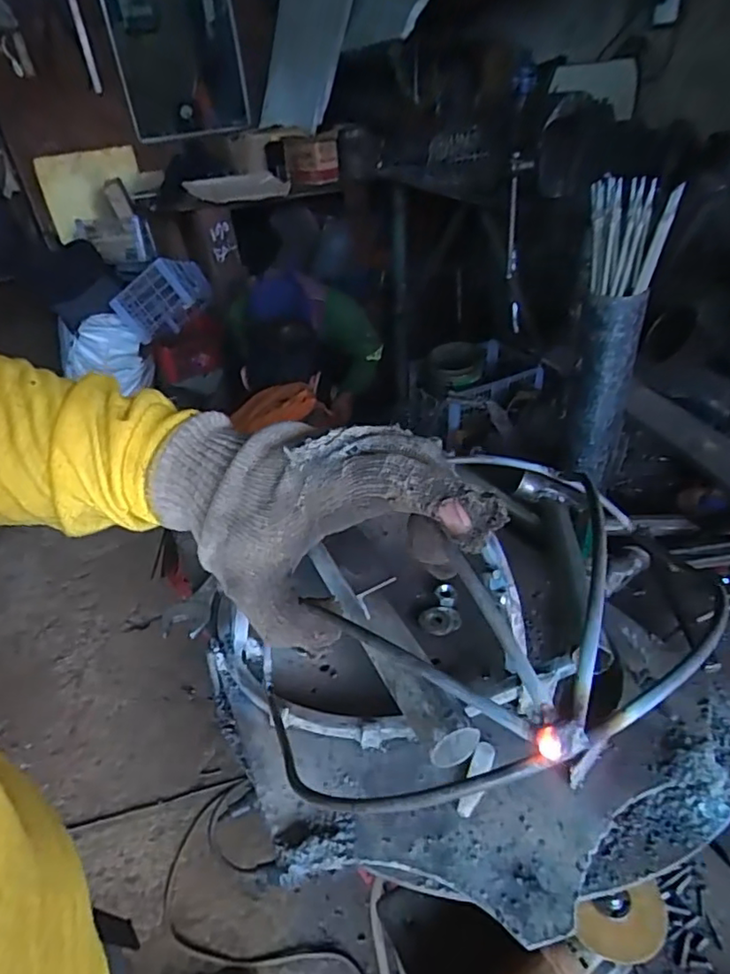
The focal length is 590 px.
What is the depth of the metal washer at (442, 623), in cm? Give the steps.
Edges: (417, 622), (461, 622)
True size ≈ 3.4 cm
Size in the image = 461 - 417 = 44 px
Depth = focal length * true size / size in the image = 590 * 3.4 / 44 = 45.6 cm
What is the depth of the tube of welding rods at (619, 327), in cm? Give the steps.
Edges: (645, 176), (568, 468)
True size ≈ 26.4 cm
Size in the image = sqrt((645 - 568)^2 + (468 - 176)^2) = 302 px
Depth = focal length * true size / size in the image = 590 * 26.4 / 302 = 51.6 cm
